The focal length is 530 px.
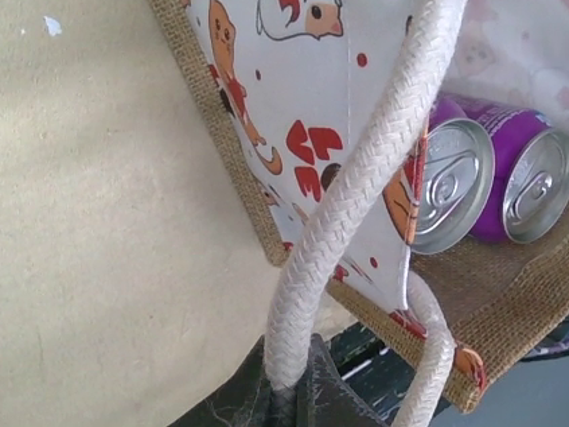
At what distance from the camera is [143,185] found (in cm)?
25.7

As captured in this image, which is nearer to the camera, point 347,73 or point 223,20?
point 347,73

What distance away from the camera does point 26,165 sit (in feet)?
0.747

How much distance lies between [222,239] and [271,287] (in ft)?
0.164

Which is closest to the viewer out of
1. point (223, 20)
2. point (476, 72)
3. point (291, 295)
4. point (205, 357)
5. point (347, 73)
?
point (291, 295)

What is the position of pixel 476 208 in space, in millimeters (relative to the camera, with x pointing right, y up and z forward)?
(79, 2, 210)

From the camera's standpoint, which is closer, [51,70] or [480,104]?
[51,70]

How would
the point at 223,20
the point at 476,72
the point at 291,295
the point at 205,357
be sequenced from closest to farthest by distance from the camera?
the point at 291,295 < the point at 223,20 < the point at 476,72 < the point at 205,357

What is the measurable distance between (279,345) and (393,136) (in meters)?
0.045

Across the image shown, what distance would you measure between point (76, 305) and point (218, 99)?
0.121 m

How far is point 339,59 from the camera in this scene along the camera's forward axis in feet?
0.488

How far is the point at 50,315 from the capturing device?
25.3cm

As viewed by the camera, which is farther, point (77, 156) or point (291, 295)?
point (77, 156)

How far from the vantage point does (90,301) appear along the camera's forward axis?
26.2 centimetres

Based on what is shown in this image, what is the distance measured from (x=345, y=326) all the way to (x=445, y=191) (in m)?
0.193

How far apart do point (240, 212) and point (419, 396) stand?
161mm

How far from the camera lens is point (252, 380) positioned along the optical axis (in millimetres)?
103

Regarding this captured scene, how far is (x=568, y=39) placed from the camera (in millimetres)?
227

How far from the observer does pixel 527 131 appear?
223 mm

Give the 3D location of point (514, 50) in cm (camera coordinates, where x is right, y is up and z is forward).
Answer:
(11.1, 7.9, 25.2)

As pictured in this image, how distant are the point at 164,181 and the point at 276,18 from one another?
0.117m

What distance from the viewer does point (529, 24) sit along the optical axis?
0.240 metres

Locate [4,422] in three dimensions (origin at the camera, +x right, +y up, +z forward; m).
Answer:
(-0.138, -0.103, 0.258)
